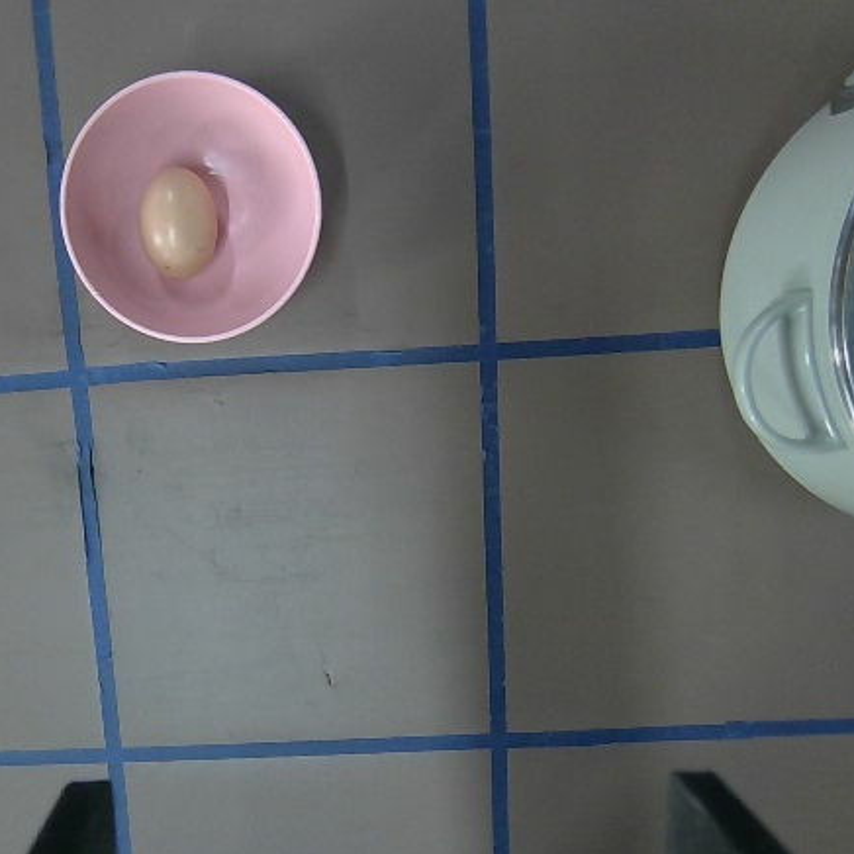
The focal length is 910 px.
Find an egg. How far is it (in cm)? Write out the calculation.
Pixel: (179, 218)
Edges: (180, 167), (180, 279)
Size in pixels = 279 - 167 = 112 px
Physical size ≈ 6.0 cm
Distance from the camera = focal length × physical size / size in pixels = 910 × 6.0 / 112 = 48.8 cm
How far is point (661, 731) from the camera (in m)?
0.551
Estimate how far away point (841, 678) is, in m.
0.541
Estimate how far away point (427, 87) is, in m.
0.499
